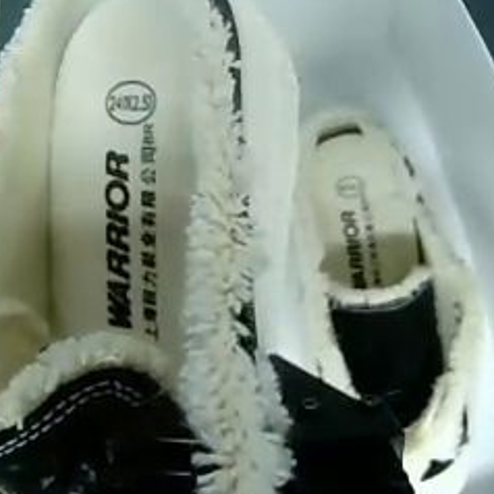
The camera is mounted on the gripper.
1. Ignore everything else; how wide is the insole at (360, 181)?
51 mm
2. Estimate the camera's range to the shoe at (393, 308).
199 mm
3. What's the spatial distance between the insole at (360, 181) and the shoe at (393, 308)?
67 mm
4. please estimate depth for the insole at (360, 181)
224 mm
